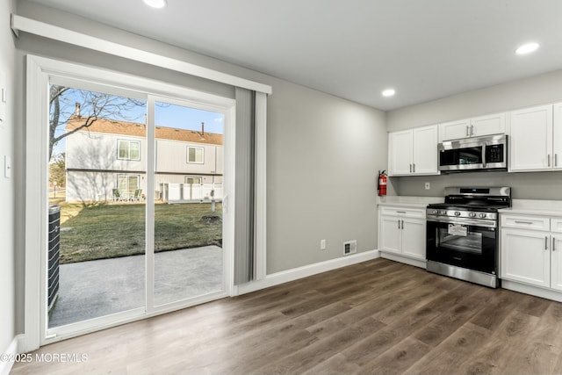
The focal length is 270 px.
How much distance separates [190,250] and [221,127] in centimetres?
143

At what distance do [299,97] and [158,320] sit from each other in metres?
3.01

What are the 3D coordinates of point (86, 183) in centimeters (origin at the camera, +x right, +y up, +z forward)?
(-174, 3, 237)

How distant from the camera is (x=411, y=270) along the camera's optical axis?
3.96 meters

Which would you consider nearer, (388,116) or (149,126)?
(149,126)

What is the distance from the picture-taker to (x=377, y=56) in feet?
9.18

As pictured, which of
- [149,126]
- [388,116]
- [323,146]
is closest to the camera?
[149,126]

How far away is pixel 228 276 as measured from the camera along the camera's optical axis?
3002 mm

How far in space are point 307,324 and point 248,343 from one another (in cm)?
58

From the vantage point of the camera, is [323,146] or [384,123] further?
[384,123]

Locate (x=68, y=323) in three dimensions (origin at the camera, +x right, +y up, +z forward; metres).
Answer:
(-1.80, -1.15, 2.25)

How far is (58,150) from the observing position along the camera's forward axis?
2.24m

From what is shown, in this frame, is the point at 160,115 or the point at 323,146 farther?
the point at 323,146

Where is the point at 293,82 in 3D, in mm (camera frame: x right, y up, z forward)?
(167, 1379, 3469)

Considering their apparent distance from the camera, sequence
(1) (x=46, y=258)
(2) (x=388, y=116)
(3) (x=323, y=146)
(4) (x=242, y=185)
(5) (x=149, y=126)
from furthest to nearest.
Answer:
(2) (x=388, y=116), (3) (x=323, y=146), (4) (x=242, y=185), (5) (x=149, y=126), (1) (x=46, y=258)

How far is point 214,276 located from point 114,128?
1875mm

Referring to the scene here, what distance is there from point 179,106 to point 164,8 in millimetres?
897

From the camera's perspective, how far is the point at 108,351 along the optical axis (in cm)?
197

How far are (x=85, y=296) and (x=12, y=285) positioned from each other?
0.72 m

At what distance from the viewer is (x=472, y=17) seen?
2133 millimetres

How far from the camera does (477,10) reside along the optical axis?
2.05 metres

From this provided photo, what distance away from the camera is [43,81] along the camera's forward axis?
202 centimetres

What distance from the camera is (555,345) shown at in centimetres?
205
